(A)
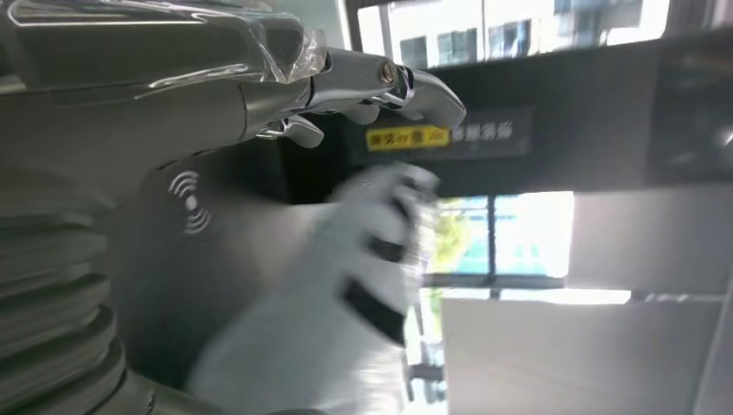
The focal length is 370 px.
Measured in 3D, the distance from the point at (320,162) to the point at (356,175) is 4.2 cm.
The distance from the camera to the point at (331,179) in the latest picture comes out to 39.9 cm.
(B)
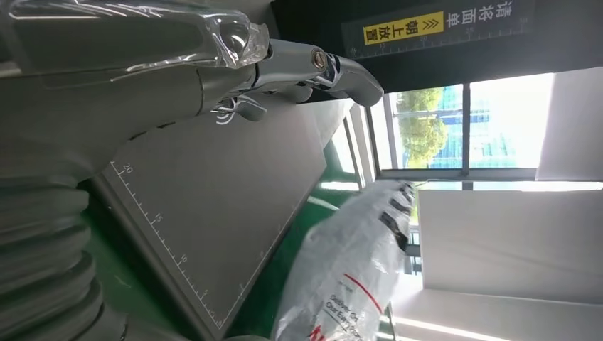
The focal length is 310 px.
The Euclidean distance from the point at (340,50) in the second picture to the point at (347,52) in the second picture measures 0.9 cm.
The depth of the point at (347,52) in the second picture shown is 35.1 cm.
